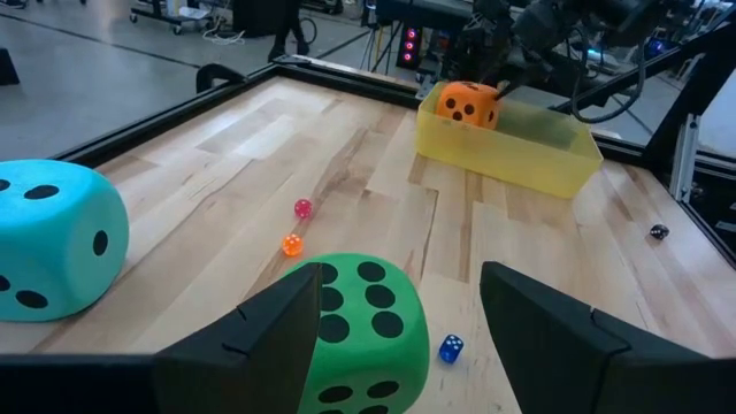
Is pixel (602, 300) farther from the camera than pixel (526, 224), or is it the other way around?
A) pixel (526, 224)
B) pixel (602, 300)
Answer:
A
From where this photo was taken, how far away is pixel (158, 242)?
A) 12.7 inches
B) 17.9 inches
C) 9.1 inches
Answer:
A
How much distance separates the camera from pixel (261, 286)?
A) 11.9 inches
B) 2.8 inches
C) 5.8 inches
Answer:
A
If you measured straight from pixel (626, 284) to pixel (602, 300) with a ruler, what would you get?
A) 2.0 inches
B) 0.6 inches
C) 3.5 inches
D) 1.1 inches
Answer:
A
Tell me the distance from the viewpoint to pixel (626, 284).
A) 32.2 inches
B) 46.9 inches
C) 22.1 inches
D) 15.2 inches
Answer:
D
